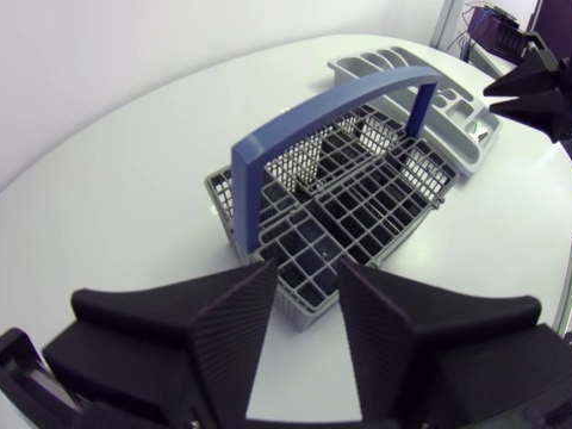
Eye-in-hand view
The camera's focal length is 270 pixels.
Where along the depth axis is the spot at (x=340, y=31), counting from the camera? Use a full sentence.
Along the camera's viewing axis, the spot at (x=340, y=31) is 74.5 centimeters out.
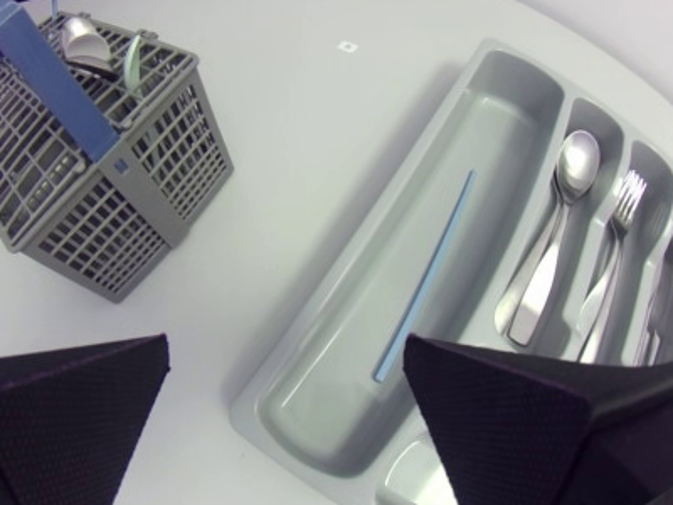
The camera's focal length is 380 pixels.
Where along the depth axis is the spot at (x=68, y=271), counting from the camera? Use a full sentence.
Along the camera's viewing axis, the spot at (x=68, y=271) is 18.3 centimeters out.
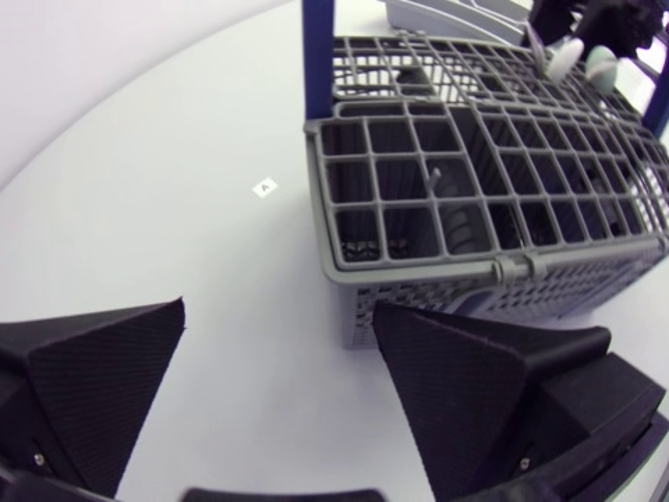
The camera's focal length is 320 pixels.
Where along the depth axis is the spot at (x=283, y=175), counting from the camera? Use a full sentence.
Along the camera's viewing axis, the spot at (x=283, y=175) is 25.9 centimeters out.
